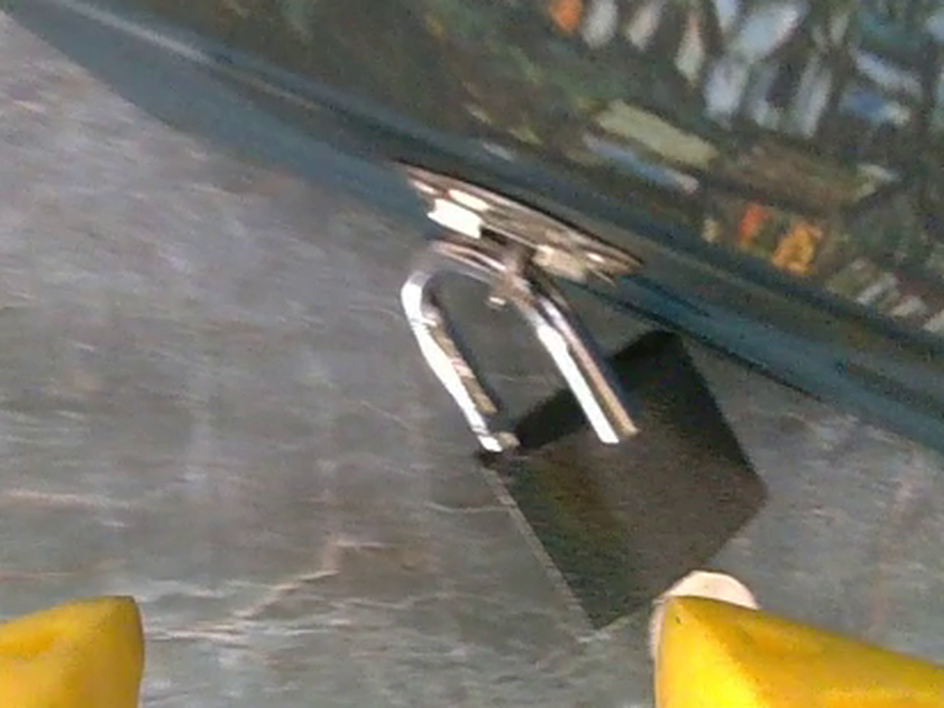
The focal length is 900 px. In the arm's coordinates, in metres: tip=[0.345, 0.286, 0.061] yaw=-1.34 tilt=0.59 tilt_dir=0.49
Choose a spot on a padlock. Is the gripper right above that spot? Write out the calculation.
Padlock: at (631, 484)
Going straight down, the gripper lands at: (450, 567)
Gap right in the image ~ 0.026 m
Gap up in the image ~ 0.014 m
Image right, in the arm's axes = (cos(yaw), sin(yaw)) = (cos(-1.34), sin(-1.34)) = (0.229, -0.973)
Image up, in the arm's axes = (-sin(yaw), cos(yaw)) = (0.973, 0.229)
Move = gap right * image right + gap up * image up = 0.026 * (0.229, -0.973) + 0.014 * (0.973, 0.229) = (0.020, -0.022) m
Target = tip + move = (0.345, 0.286) + (0.020, -0.022) = (0.365, 0.264) m
Distance to move = sqrt(0.020**2 + (-0.022)**2) = 0.030 m
Lined up (within 0.02 m)? 0.030 >= 0.02, so no
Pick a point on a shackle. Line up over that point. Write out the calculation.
Shackle: at (509, 347)
Going straight down, the gripper lands at: (450, 567)
Gap right in the image ~ 0.009 m
Gap up in the image ~ 0.034 m
Image right, in the arm's axes = (cos(yaw), sin(yaw)) = (cos(-1.34), sin(-1.34)) = (0.229, -0.973)
Image up, in the arm's axes = (-sin(yaw), cos(yaw)) = (0.973, 0.229)
Move = gap right * image right + gap up * image up = 0.009 * (0.229, -0.973) + 0.034 * (0.973, 0.229) = (0.035, -0.001) m
Target = tip + move = (0.345, 0.286) + (0.035, -0.001) = (0.380, 0.285) m
Distance to move = sqrt(0.035**2 + (-0.001)**2) = 0.035 m
Lined up to begin with (within 0.02 m)? 0.035 >= 0.02, so no
